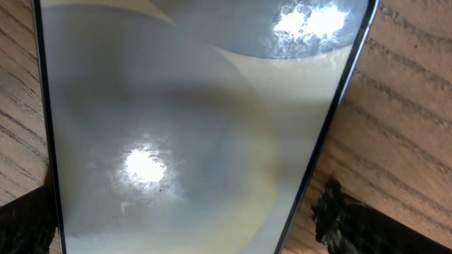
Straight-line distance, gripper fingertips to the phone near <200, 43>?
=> I estimate 2 inches.
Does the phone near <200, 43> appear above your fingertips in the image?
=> Yes.
